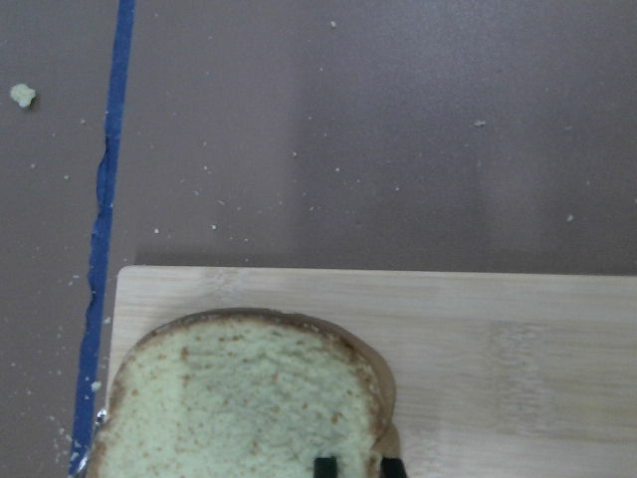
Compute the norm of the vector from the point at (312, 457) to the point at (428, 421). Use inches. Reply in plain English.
~1.8 in
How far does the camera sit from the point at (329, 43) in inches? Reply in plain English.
Roughly 8.2 in.
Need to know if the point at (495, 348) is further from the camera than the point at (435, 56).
Nope.
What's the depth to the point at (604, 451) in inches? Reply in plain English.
Estimated at 5.9 in.
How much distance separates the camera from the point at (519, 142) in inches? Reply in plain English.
It's roughly 7.3 in from the lens.
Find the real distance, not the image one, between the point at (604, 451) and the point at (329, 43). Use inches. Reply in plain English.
Best guess: 7.5 in.
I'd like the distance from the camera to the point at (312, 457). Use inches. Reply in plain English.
Roughly 5.8 in from the viewpoint.
